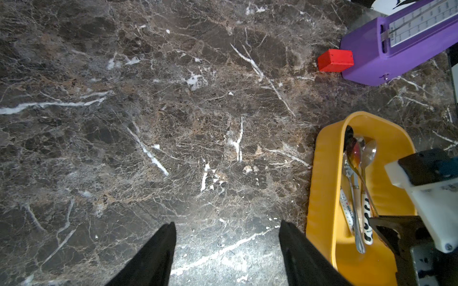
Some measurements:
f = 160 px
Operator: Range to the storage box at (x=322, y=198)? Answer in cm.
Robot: About 24.9 centimetres
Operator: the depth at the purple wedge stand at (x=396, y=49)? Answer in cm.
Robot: About 27.5 centimetres
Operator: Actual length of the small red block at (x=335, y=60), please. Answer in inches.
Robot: About 2.7 inches
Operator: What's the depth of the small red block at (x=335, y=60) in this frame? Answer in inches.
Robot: About 12.0 inches
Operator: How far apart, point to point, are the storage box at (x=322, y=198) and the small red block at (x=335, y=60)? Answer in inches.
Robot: About 9.5 inches
